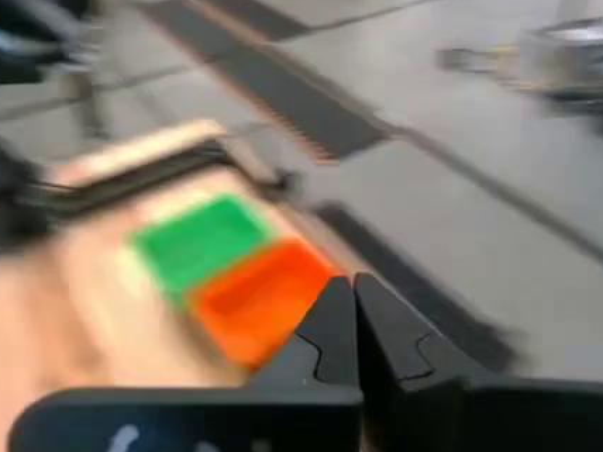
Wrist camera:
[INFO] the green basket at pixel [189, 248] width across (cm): 15.5
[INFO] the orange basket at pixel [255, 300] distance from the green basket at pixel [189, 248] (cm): 12.3
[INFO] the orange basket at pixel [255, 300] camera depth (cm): 58.0
